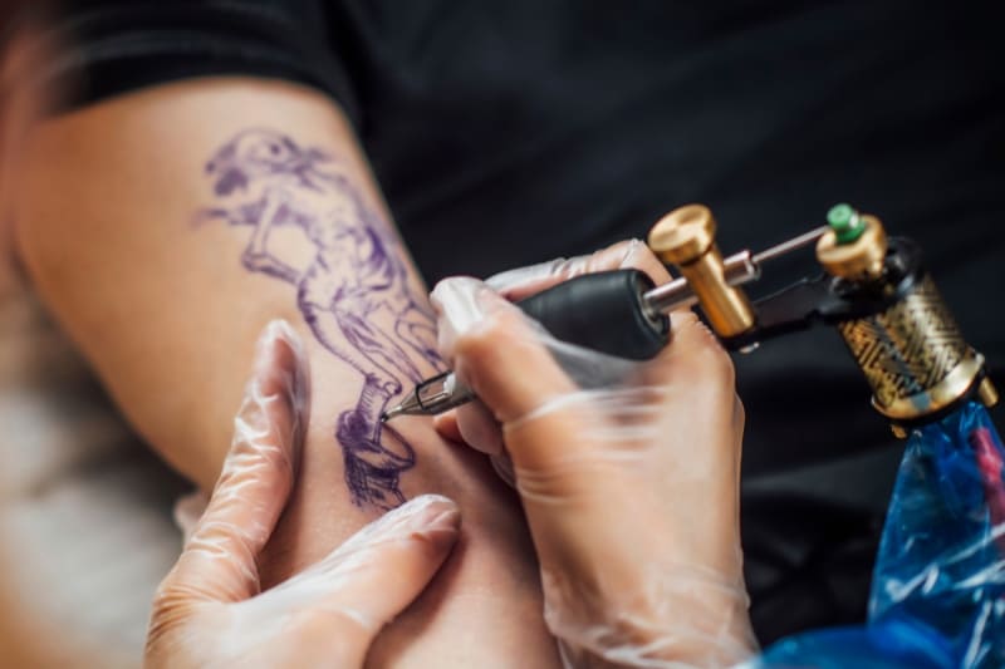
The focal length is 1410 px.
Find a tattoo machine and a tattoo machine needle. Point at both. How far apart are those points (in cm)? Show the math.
Tattoo machine: pixel (836, 295), depth ≈ 37.4 cm
Tattoo machine needle: pixel (603, 316), depth ≈ 38.9 cm
Offset across the image ≈ 6.1 cm
Depth offset = 38.9 - 37.4 = 1.5 cm
Straight-line distance = sqrt(offset across the image^2 + depth offset^2) = sqrt(6.1^2 + 1.5^2) = 6.3 cm
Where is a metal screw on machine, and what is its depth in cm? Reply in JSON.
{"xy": [702, 266], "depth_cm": 36.7}
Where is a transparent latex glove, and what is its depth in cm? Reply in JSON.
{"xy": [243, 527], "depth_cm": 43.0}
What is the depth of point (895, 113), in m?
0.582
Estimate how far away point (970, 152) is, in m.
0.574
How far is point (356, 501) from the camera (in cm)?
44.9
